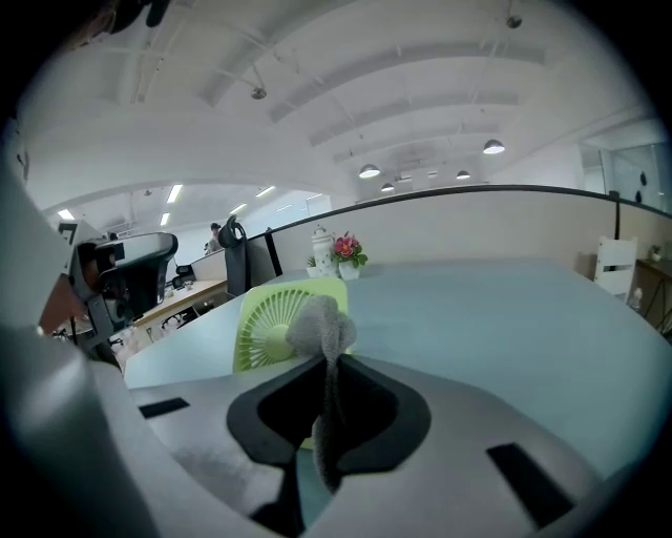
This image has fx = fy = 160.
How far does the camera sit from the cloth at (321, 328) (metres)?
0.11 m

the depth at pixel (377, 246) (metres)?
0.61 m

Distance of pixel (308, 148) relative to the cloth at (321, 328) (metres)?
4.92 m

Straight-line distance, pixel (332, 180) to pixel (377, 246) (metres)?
5.04 m

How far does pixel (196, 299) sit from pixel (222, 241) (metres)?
0.48 m

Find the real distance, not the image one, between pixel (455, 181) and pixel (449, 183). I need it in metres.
0.21 m

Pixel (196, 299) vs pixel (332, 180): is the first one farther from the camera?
no

